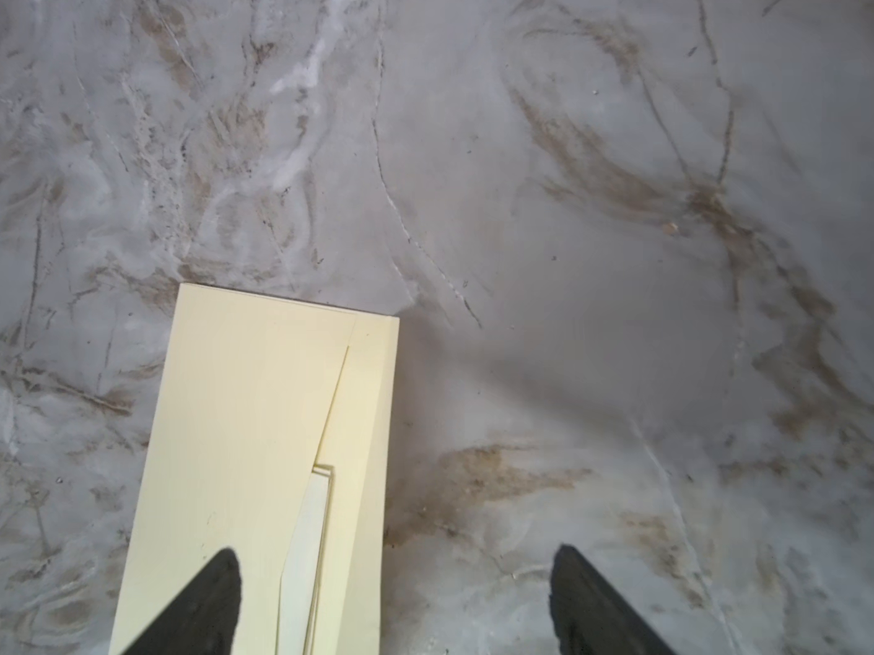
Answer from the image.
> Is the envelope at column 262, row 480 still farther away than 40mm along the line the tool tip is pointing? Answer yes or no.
yes
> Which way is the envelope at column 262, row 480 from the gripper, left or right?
left
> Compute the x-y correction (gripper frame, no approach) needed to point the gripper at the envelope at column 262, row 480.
left 58mm and down 53mm
